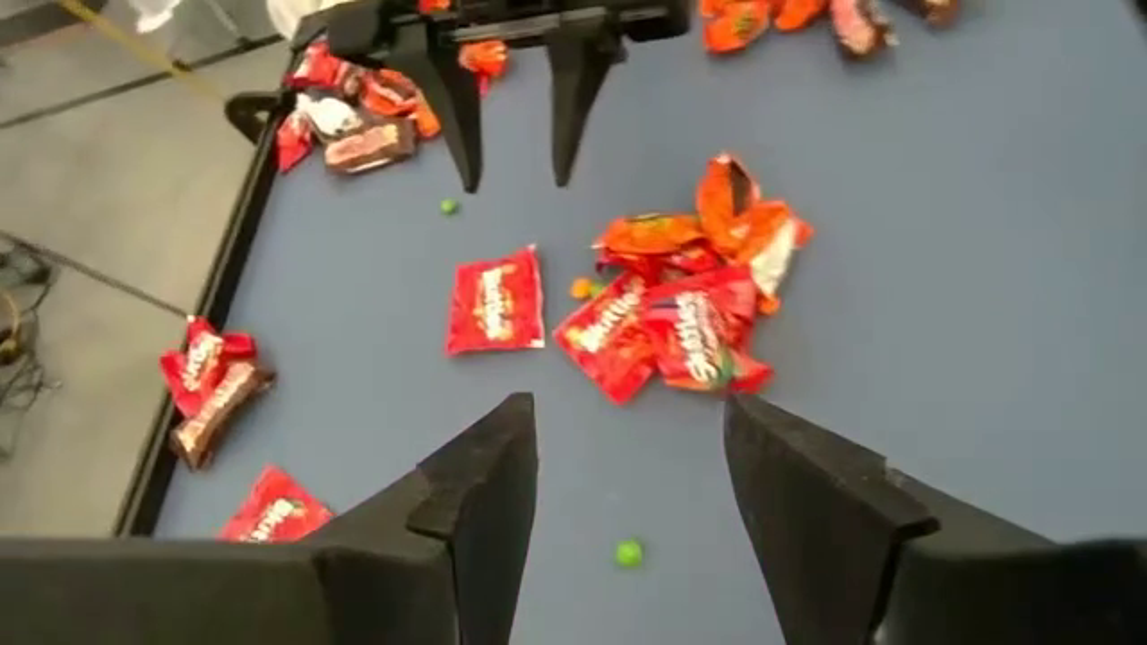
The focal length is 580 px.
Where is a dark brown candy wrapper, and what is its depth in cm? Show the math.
Pixel: (198, 438)
Edges: (182, 457), (255, 364)
Size in the image = √((255 - 182)² + (457 - 364)²) = 118 px
True size ≈ 8.8 cm
Distance = focal length · true size / size in the image = 580 · 8.8 / 118 = 43.3 cm
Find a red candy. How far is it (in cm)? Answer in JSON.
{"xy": [495, 298], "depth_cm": 43.0}
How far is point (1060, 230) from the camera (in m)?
0.330
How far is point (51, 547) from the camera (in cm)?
3.6
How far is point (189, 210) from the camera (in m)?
2.262
